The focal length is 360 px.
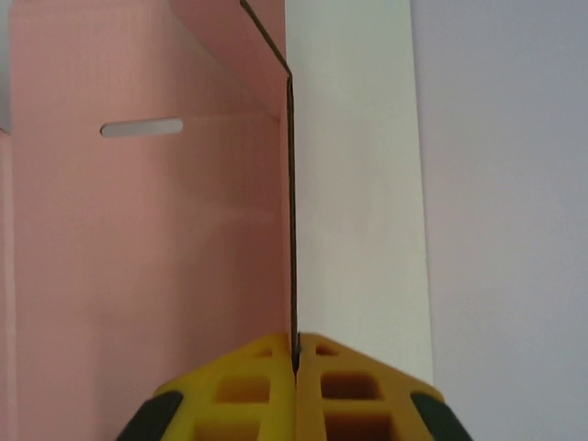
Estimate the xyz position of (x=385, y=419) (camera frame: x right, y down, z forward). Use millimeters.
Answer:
(15, 33, 60)

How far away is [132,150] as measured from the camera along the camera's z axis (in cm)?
17.8

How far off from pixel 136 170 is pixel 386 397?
15.8 centimetres

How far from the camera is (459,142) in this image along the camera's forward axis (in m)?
0.389

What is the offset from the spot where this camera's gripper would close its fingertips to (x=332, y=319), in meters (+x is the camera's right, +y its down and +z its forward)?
(0.028, 0.043, 0.190)

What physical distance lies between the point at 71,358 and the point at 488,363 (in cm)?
37.6

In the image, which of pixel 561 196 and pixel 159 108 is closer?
pixel 159 108

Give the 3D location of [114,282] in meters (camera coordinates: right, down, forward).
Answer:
(-0.088, 0.030, 0.173)

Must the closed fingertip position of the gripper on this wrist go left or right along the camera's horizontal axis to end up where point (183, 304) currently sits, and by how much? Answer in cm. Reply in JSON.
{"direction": "left", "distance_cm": 5.5}

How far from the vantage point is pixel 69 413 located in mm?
168

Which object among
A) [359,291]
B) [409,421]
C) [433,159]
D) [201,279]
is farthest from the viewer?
[433,159]

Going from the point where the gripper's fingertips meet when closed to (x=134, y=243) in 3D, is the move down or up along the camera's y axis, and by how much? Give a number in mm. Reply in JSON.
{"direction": "up", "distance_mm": 24}

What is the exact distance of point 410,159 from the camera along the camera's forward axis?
0.397 m

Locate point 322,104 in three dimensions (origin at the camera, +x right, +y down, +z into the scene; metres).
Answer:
(0.021, -0.094, 0.292)

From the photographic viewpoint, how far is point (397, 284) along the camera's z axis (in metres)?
0.360

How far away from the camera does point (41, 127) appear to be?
0.176m

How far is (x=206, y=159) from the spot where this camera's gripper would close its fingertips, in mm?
115

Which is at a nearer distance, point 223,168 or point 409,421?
point 409,421

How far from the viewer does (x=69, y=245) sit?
174 mm

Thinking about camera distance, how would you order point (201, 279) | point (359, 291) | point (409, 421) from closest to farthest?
point (409, 421) < point (201, 279) < point (359, 291)

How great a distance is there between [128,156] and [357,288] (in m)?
0.212

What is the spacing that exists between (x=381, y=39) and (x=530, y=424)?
410mm

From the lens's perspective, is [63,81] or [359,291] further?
[359,291]

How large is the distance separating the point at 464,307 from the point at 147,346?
33.6 centimetres

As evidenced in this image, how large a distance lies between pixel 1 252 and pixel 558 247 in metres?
0.413

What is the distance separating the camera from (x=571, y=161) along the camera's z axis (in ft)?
1.064

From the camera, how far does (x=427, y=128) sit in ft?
1.354
